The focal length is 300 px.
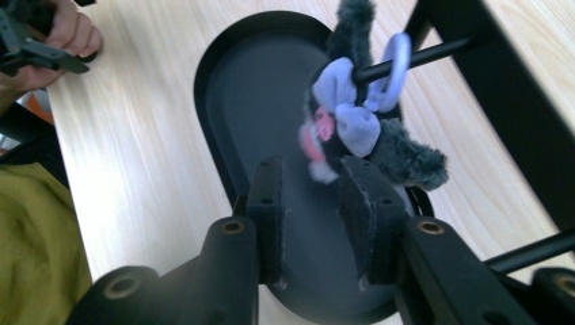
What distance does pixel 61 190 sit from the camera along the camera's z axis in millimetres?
387

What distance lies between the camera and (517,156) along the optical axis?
9.6cm

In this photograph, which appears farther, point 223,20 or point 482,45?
point 223,20

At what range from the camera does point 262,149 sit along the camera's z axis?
0.292m

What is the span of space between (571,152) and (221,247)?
0.093 metres

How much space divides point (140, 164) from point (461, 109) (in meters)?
0.325

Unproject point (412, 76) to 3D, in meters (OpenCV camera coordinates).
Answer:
(0.126, -0.086, 0.293)

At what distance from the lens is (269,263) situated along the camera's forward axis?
2.96 inches

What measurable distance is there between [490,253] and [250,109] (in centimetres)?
25.7

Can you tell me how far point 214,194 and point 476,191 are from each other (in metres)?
0.243

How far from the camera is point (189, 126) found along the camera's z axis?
0.306m

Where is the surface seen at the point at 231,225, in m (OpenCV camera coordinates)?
(-0.014, 0.016, 0.073)

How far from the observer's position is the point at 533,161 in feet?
0.296

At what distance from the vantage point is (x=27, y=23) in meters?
0.262

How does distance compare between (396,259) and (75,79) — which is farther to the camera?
(75,79)

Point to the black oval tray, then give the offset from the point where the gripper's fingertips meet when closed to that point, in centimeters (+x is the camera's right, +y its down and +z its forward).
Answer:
(224, 87), offset (-7.5, -8.5, 19.8)

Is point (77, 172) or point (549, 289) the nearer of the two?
point (549, 289)

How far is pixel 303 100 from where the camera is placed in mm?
298
